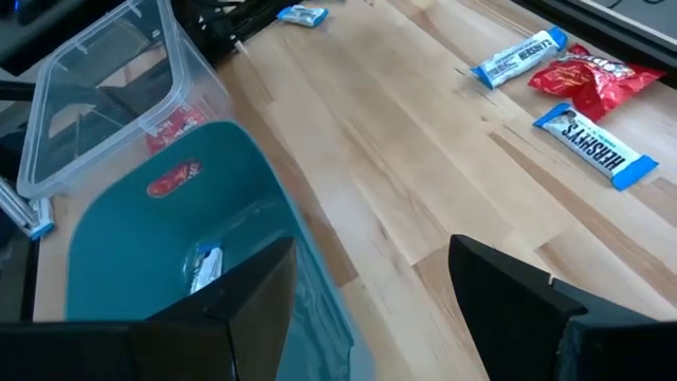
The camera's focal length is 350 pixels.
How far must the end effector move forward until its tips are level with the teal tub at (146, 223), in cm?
Still 21.6 centimeters.
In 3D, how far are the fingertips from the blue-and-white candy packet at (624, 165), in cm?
Approximately 27.3 centimeters.
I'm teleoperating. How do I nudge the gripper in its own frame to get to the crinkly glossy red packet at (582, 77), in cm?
In the gripper's own frame, the offset from the fingertips to the crinkly glossy red packet at (582, 77) is 20.5 centimeters to the right, 4.3 centimeters up and 23.2 centimeters forward.
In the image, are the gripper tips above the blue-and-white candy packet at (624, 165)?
No.
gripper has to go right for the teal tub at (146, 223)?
no
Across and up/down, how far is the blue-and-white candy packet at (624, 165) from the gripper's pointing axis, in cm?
You'd move 21.4 centimeters to the right and 2.2 centimeters down.
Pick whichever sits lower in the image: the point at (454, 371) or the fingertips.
The point at (454, 371) is lower in the image.
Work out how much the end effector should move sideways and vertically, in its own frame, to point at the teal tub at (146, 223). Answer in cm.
To center the teal tub at (146, 223) on the tool axis, the gripper moves 21.2 centimeters to the left and 9.7 centimeters down.
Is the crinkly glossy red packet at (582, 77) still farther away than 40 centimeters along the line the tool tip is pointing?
no
